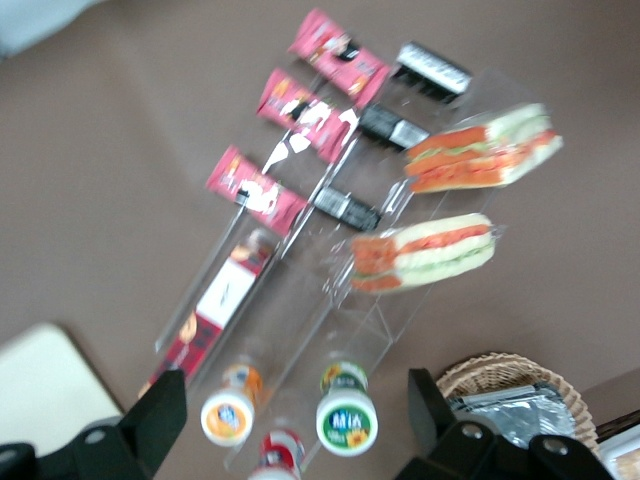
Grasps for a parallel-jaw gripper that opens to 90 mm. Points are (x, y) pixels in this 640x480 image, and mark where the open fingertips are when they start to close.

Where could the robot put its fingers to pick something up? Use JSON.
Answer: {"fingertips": [[245, 213], [273, 169]]}

